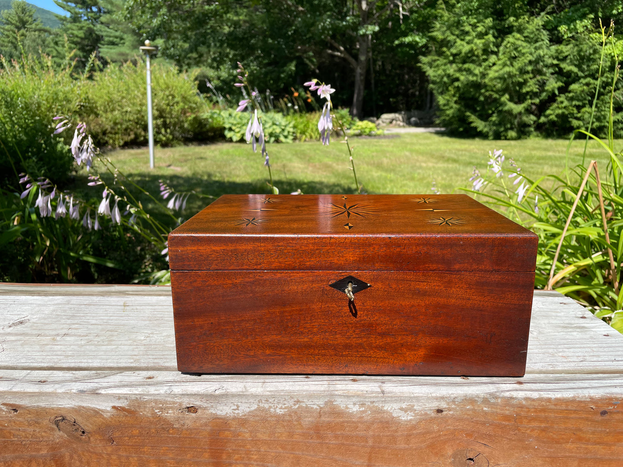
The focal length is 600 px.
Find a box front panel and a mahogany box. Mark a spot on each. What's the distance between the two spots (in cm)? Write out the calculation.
Box front panel: pixel (353, 325), depth ≈ 52.4 cm
Mahogany box: pixel (351, 287), depth ≈ 51.0 cm
Offset in the image plane ≈ 3.5 cm
Depth offset = 52.4 - 51.0 = 1.4 cm
Distance = √(offset in the image plane² + depth offset²) = √(3.5² + 1.4²) = 3.8 cm
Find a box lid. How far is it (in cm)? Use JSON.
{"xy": [351, 235], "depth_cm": 49.7}
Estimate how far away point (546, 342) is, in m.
0.594
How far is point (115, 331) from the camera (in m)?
0.612
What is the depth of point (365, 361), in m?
0.532
